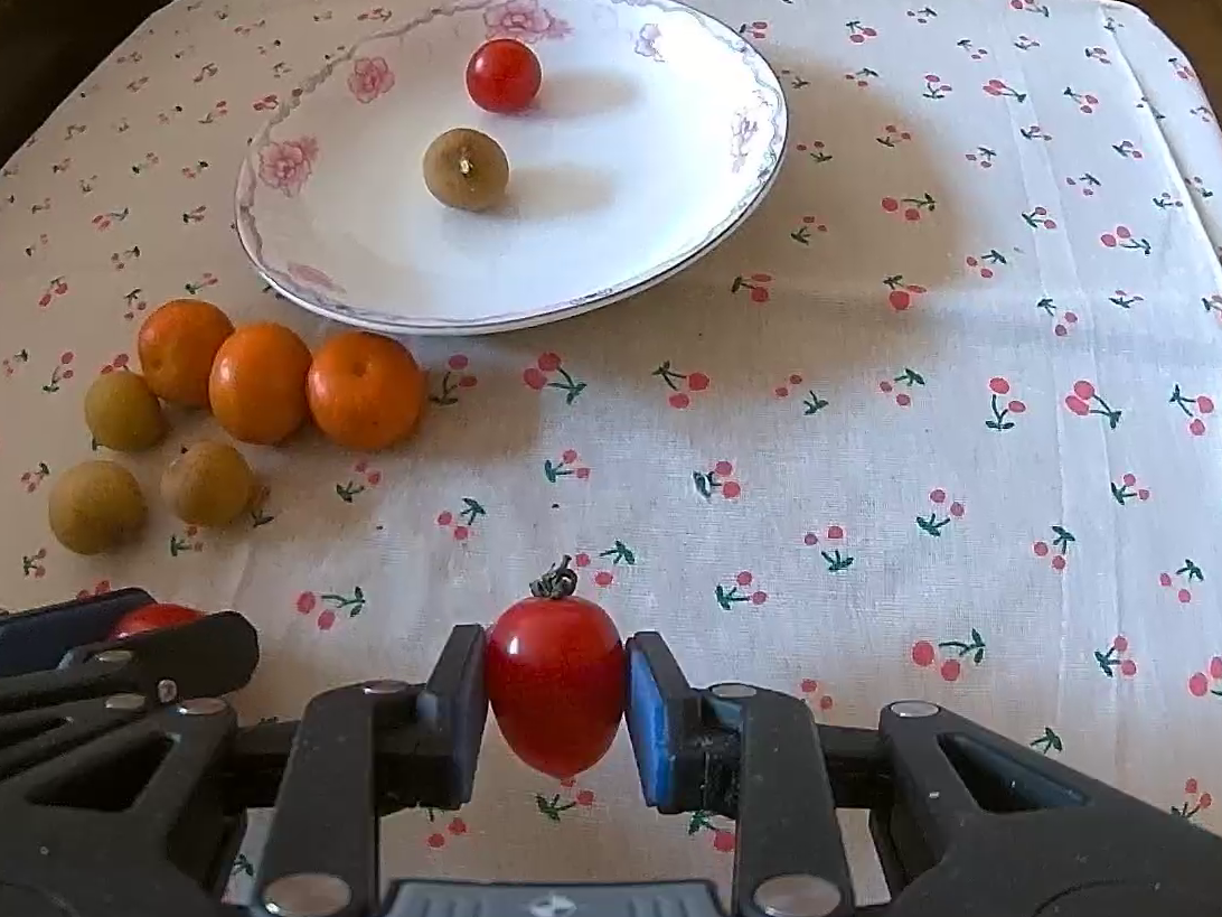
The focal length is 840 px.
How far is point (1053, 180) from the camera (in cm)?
24.7
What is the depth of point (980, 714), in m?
0.172
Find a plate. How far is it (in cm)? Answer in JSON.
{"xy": [651, 140], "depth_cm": 27.4}
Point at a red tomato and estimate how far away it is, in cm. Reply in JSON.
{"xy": [501, 68], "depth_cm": 28.0}
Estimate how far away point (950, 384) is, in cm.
21.6
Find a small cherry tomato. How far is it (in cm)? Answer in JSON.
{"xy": [552, 645], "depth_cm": 13.2}
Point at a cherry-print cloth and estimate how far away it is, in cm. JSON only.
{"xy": [980, 432], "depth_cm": 20.7}
